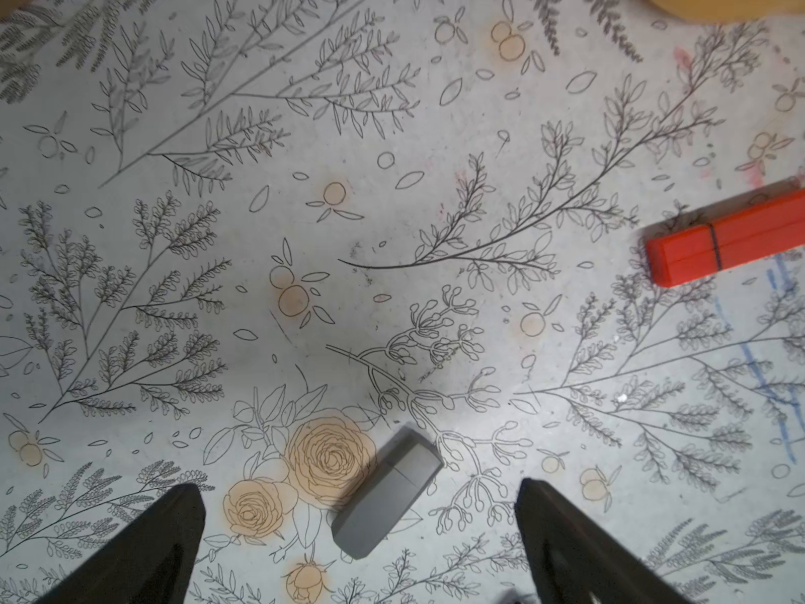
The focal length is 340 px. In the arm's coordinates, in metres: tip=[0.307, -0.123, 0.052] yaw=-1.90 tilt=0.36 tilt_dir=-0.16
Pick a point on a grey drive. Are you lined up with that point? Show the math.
Grey drive: at (387, 492)
Spot straight below the gripper: (360, 421)
Gap right in the picture ≈ 0.010 m
Gap up in the picture ≈ -0.024 m
Picture right, in the arm's axes = (cos(yaw), sin(yaw)) = (cos(-1.90), sin(-1.90)) = (-0.323, -0.946)
Picture up, in the arm's axes = (-sin(yaw), cos(yaw)) = (0.946, -0.323)
Move = gap right * picture right + gap up * picture up = 0.010 * (-0.323, -0.946) + (-0.024) * (0.946, -0.323) = (-0.026, -0.002) m
Goal = tip + move = (0.307, -0.123) + (-0.026, -0.002) = (0.281, -0.125) m
Distance to move = sqrt((-0.026)^2 + (-0.002)^2) = 0.026 m
Lined up (within 0.02 m)? 0.026 >= 0.02, so no
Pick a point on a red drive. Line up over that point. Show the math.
Red drive: at (743, 235)
Spot straight below the gripper: (360, 421)
Gap right in the picture ≈ 0.129 m
Gap up in the picture ≈ 0.070 m
Picture right, in the arm's axes = (cos(yaw), sin(yaw)) = (cos(-1.90), sin(-1.90)) = (-0.323, -0.946)
Picture up, in the arm's axes = (-sin(yaw), cos(yaw)) = (0.946, -0.323)
Move = gap right * picture right + gap up * picture up = 0.129 * (-0.323, -0.946) + 0.070 * (0.946, -0.323) = (0.025, -0.145) m
Goal = tip + move = (0.307, -0.123) + (0.025, -0.145) = (0.332, -0.268) m
Distance to move = sqrt(0.025^2 + (-0.145)^2) = 0.147 m
Already lined up (within 0.02 m)? 0.147 >= 0.02, so no
